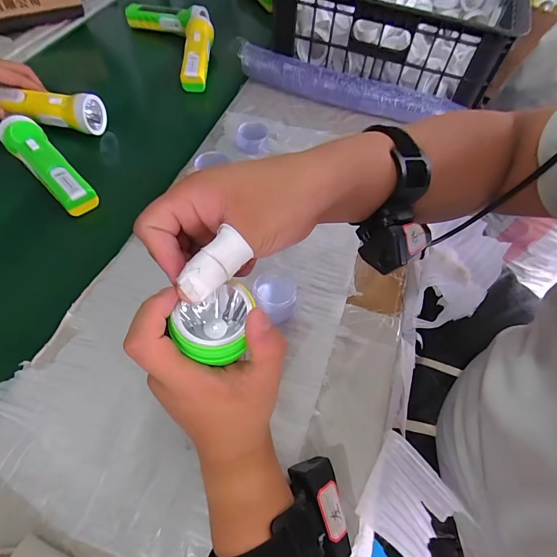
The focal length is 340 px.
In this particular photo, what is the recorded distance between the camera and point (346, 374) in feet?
1.12

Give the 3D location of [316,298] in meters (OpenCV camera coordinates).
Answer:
(0.045, 0.026, 0.396)

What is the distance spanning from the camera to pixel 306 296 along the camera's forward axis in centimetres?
39.7

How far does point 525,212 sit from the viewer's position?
1.073ft

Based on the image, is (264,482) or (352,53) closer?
(264,482)

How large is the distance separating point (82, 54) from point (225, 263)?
83.5 cm

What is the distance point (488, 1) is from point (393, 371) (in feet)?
2.56

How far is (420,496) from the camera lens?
0.29 metres

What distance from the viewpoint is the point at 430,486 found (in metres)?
0.29

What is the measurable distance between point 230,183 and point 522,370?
10.94 inches

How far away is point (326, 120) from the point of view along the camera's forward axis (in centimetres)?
60.2

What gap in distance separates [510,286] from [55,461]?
1.955 feet

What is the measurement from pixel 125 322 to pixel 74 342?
0.05 metres

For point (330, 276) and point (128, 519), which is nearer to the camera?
point (128, 519)

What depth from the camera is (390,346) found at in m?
0.36

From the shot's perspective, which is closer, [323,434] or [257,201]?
[257,201]

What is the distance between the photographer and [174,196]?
19.7cm

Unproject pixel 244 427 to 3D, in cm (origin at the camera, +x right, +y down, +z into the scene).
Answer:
(-2.1, 9.3, 20.4)

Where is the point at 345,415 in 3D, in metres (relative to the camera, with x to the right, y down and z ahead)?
(0.065, 0.134, 0.318)

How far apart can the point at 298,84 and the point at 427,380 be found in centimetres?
52.3

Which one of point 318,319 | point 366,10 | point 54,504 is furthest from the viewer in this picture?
point 366,10

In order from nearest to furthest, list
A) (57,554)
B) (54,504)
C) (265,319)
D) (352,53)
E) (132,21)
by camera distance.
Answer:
(265,319) < (57,554) < (54,504) < (352,53) < (132,21)

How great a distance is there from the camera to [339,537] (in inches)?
9.15
